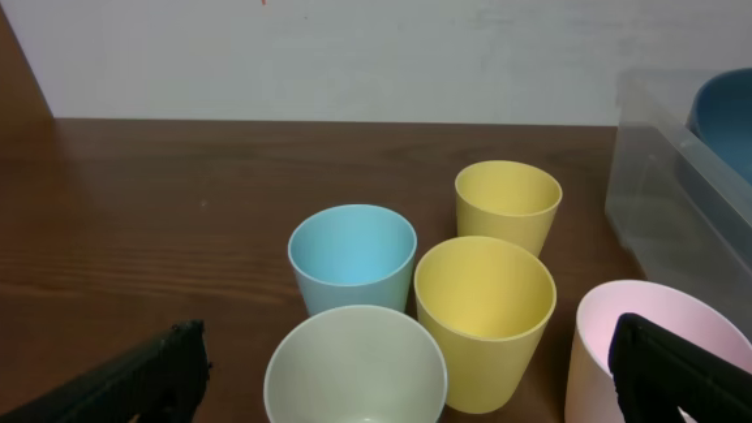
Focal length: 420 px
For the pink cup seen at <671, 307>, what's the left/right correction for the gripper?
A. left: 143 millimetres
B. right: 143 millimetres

B. right: 143 millimetres

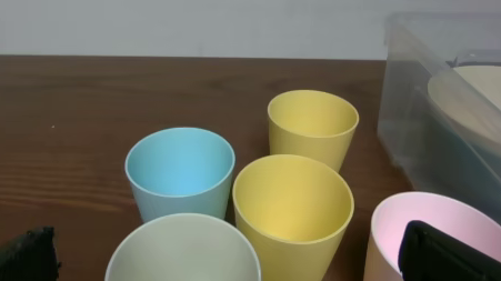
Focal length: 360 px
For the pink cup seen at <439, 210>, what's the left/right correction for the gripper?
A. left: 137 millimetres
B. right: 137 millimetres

B. right: 137 millimetres

